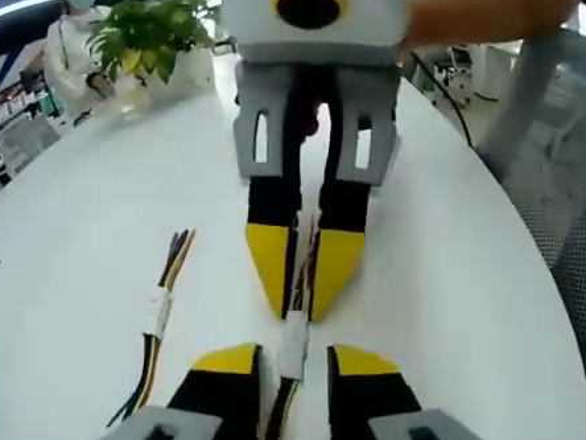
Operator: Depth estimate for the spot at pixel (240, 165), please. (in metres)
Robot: around 0.128 metres
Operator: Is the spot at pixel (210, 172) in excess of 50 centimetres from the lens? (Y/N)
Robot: N
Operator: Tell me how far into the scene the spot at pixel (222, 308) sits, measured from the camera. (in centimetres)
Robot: around 15.3 centimetres
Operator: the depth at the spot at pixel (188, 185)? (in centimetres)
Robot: around 27.1 centimetres
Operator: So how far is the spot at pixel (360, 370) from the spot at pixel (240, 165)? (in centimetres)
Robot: around 10.1 centimetres
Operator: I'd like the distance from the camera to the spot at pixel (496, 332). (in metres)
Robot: around 0.110 metres
